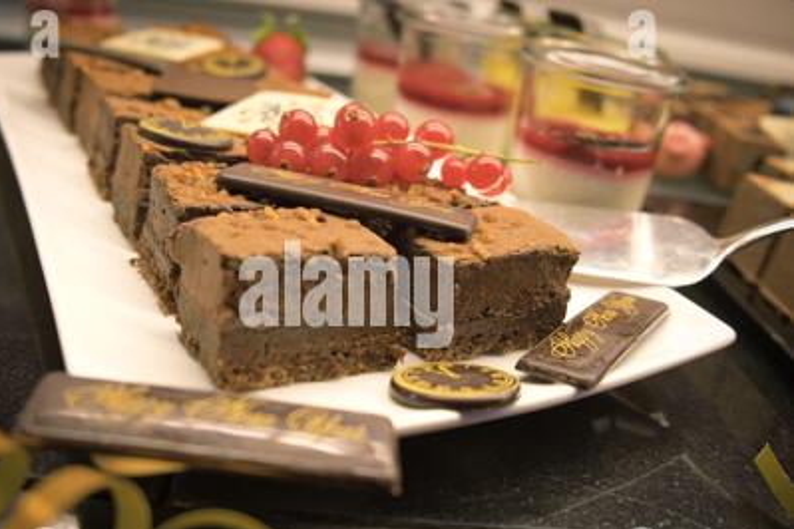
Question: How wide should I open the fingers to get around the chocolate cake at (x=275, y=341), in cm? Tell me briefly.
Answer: Around 4.6 cm, I'd say.

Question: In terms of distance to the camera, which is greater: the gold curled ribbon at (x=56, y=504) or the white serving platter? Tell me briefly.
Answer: Farther: the white serving platter

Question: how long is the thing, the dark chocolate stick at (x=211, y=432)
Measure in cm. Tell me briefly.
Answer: Around 7.7 cm, longest side.

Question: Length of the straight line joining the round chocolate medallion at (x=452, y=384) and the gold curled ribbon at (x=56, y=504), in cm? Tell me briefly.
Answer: Looks like 10.1 cm.

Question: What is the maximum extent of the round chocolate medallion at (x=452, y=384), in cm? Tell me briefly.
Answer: It's about 2.9 cm long.

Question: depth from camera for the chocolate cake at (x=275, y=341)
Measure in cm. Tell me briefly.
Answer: Somewhere near 33.9 cm.

